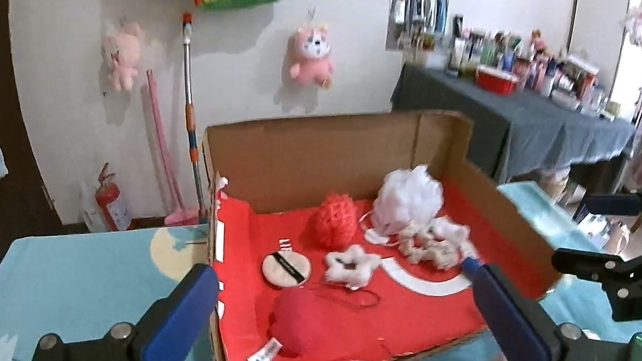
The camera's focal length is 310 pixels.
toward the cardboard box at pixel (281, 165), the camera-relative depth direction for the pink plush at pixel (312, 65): closer
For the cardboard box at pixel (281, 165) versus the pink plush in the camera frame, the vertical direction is down.
